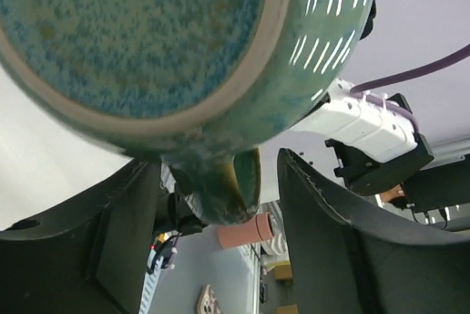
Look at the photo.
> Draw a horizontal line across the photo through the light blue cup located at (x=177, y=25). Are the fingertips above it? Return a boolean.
False
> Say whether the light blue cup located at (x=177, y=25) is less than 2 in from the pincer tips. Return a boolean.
False
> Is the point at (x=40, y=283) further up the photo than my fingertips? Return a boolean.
False
